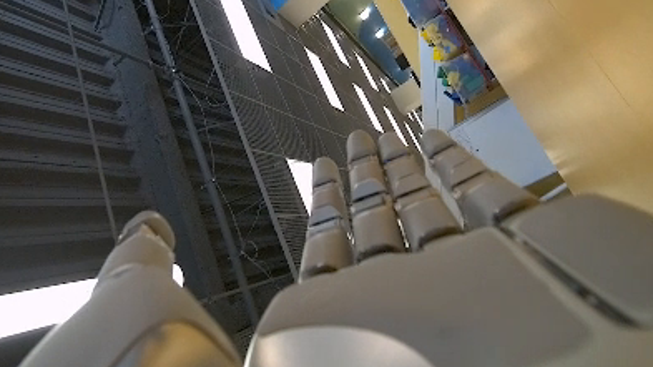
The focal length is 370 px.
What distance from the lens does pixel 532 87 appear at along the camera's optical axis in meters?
0.877

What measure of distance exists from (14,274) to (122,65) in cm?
234.9

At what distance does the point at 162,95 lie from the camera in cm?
378.7

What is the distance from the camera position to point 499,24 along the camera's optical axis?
840 mm

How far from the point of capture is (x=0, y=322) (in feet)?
3.943

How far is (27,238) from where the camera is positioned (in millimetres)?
2458

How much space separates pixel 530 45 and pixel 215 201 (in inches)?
120.02

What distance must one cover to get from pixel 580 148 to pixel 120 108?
401.0cm

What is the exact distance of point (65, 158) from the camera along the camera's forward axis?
9.714 ft

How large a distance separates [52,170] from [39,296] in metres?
1.961

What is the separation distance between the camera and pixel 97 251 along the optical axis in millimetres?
2886

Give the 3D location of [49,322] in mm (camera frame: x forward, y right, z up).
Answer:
(1330, -1079, -500)

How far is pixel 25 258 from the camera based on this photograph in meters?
2.401

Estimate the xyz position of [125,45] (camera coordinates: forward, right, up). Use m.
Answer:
(3.843, -2.291, 1.444)

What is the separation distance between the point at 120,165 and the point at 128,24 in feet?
5.409

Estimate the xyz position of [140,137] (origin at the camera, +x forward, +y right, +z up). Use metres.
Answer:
(3.577, -1.937, 0.443)

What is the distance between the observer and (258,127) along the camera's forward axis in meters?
3.464
